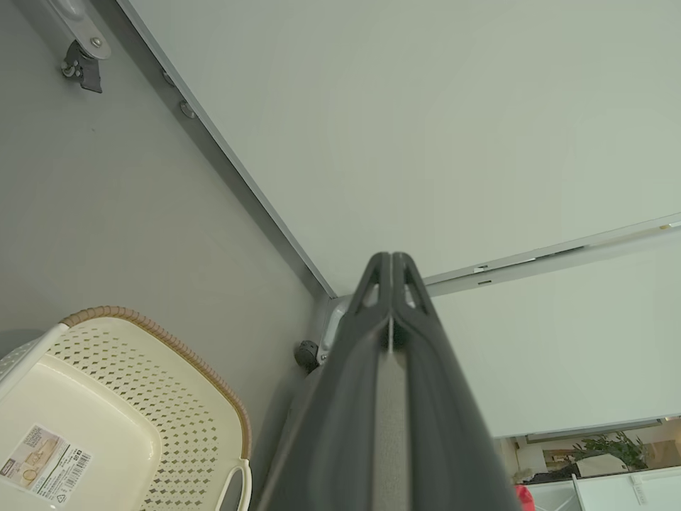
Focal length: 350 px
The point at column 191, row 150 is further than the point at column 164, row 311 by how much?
14.1 centimeters.
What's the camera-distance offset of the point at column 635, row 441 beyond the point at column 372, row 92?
298.3 centimeters.
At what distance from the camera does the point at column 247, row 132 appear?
70.4 centimeters.
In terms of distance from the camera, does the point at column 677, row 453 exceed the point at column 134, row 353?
Yep.
